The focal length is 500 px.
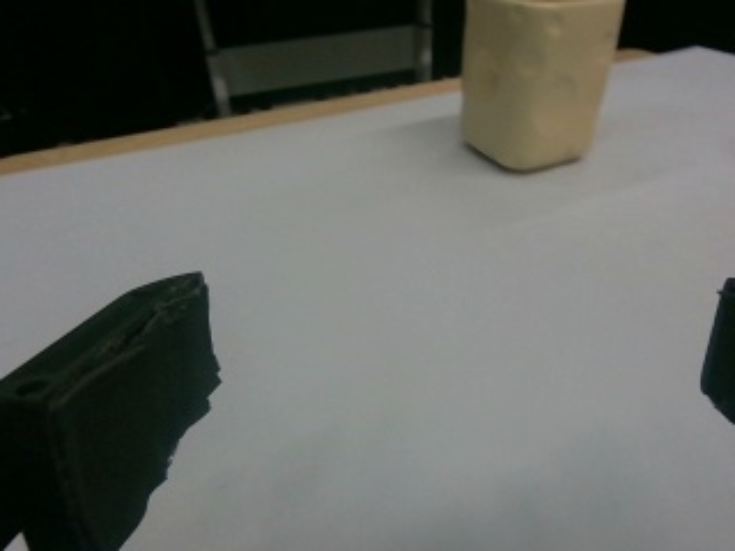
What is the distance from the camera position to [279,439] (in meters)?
0.191

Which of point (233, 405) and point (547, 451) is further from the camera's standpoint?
point (233, 405)

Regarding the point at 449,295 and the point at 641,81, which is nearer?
the point at 449,295

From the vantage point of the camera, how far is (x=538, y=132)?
1.084 feet

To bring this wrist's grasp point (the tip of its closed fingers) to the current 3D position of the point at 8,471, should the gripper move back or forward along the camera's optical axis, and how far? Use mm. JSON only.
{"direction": "back", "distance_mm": 52}

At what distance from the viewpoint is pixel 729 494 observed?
0.160 m

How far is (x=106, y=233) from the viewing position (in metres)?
0.315

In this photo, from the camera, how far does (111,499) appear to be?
2.60 inches

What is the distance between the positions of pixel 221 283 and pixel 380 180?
0.460 ft

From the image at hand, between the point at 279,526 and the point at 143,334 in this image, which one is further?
the point at 279,526

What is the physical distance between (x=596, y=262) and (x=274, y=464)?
7.68 inches

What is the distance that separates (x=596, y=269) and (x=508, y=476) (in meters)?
0.137

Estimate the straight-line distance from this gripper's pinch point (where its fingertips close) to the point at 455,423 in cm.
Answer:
9.4

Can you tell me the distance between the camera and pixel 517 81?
0.313 m

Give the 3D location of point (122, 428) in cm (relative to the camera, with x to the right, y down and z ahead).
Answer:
(-3.2, 2.0, 6.7)

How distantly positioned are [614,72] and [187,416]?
2.012 feet

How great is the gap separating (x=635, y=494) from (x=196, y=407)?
15.3cm

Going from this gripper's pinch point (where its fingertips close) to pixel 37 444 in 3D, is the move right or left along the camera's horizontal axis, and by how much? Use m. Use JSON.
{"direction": "left", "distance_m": 0.056}

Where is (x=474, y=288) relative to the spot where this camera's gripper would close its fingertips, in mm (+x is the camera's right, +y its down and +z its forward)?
(36, -1, 143)

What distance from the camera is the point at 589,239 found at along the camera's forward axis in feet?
0.930

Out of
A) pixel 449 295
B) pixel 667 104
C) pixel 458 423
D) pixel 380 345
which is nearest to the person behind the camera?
pixel 458 423

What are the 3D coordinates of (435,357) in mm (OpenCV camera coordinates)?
(30, 36, 219)

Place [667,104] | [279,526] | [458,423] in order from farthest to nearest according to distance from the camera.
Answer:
[667,104], [458,423], [279,526]

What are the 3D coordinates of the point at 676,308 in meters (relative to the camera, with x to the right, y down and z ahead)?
(0.153, 0.017, 0.234)

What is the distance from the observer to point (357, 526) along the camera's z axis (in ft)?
0.533

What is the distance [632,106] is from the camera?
45.6 centimetres

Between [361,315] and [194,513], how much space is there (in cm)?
10.9
